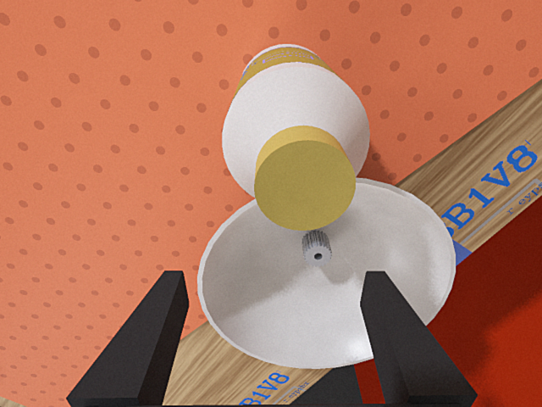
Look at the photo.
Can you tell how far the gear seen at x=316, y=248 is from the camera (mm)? 226
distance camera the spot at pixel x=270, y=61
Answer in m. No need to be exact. 0.13
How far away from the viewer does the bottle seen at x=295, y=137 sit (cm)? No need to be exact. 9
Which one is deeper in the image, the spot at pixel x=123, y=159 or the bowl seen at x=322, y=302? bowl seen at x=322, y=302
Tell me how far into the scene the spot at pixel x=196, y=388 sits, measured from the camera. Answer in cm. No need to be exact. 35
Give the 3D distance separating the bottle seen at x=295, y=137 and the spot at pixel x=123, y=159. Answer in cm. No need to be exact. 16
